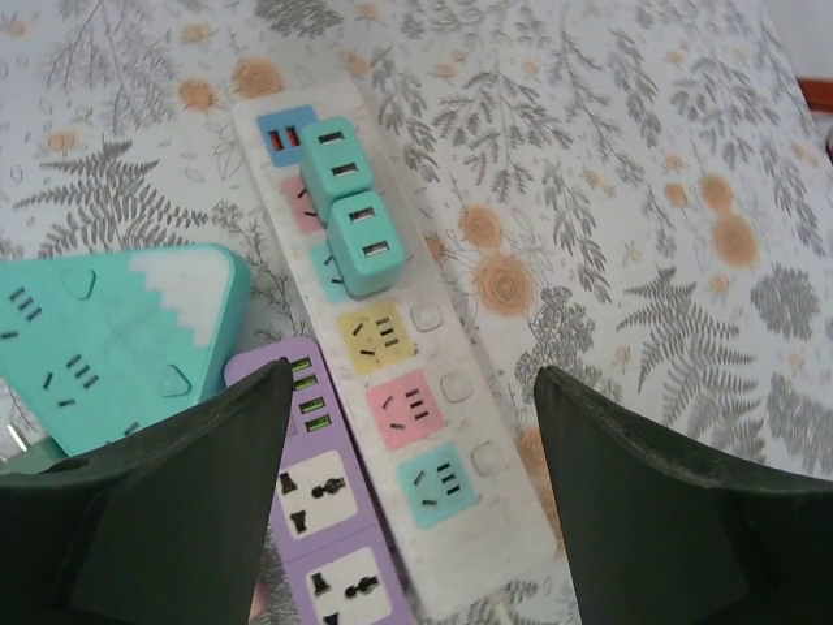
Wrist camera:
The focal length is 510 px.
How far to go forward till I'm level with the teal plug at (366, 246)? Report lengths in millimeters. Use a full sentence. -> The forward offset of the teal plug at (366, 246) from the gripper's fingertips along the tool axis is 95 millimeters.
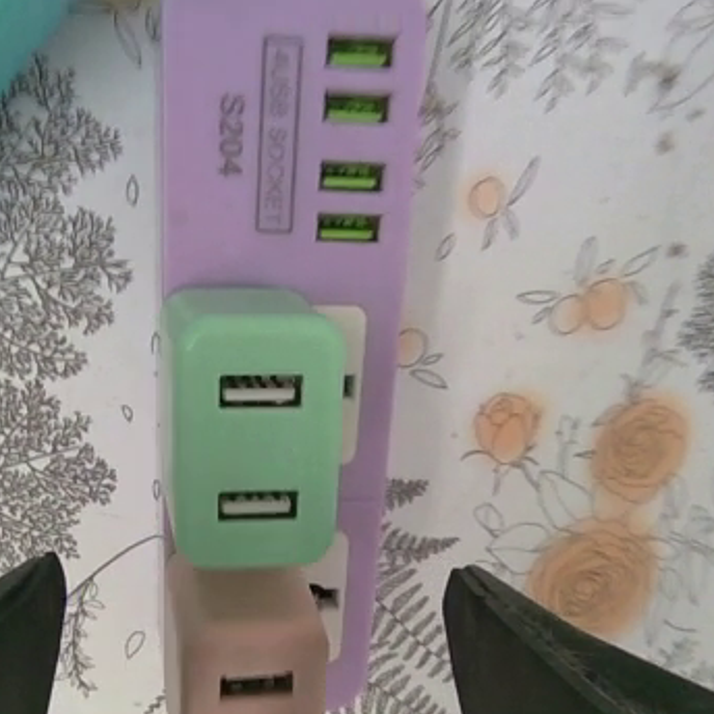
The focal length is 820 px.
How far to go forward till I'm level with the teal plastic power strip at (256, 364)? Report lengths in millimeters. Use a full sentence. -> The forward offset of the teal plastic power strip at (256, 364) from the gripper's fingertips along the tool axis is 7 millimeters.
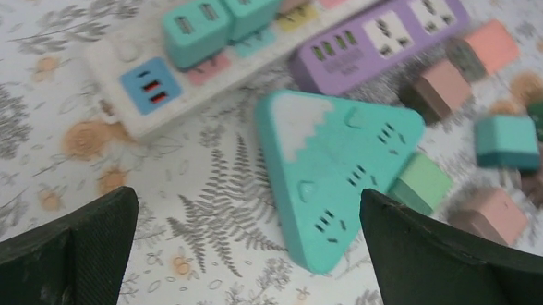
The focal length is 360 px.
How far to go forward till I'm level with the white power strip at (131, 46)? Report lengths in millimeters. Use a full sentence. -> The forward offset of the white power strip at (131, 46) from the gripper's fingertips along the tool axis is 143 millimeters.
